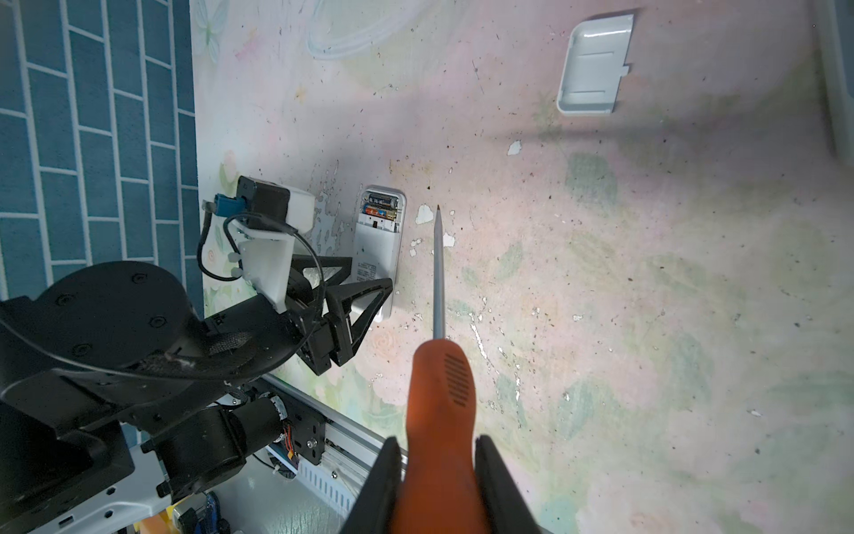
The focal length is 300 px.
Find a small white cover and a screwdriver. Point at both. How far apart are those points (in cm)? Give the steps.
Small white cover: pixel (594, 65), depth ≈ 21.1 cm
Screwdriver: pixel (441, 393), depth ≈ 8.4 cm
Offset across the image ≈ 20.3 cm
Depth offset = 21.1 - 8.4 = 12.7 cm
Total distance = √(offset across the image² + depth offset²) = √(20.3² + 12.7²) = 23.9 cm
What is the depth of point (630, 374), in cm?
22.3
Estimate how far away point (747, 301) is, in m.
0.19
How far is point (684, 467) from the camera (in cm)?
21.1
